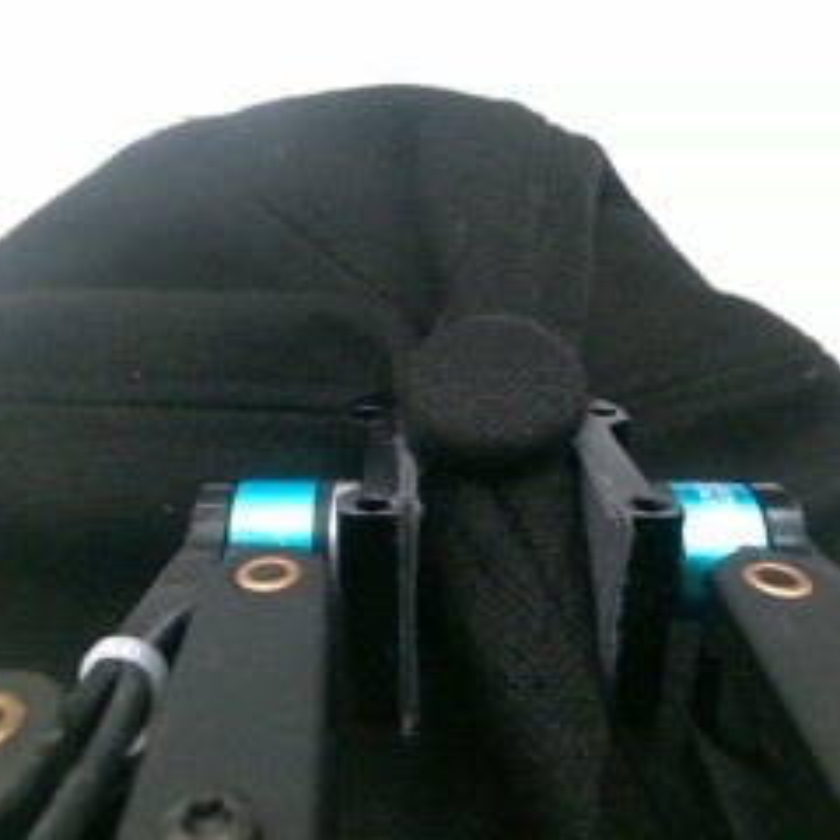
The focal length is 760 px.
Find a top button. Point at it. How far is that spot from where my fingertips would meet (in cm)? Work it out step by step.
Where the fingertips would meet: pixel (471, 470), depth: about 11.4 cm
Top button: pixel (491, 386), depth: about 9.8 cm
Ahead = object depth - fingertip depth = 9.8 - 11.4 = -1.6 cm
Right of the fingertips: about 0.1 cm
Down from the fingertips: about -1.2 cm
Distance = sqrt(ahead^2 + right^2 + down^2) = sqrt((-1.6)^2 + 0.1^2 + (-1.2)^2) = 2.0 cm
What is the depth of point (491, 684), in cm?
8.7
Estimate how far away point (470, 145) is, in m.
0.158
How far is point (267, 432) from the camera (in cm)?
13.0
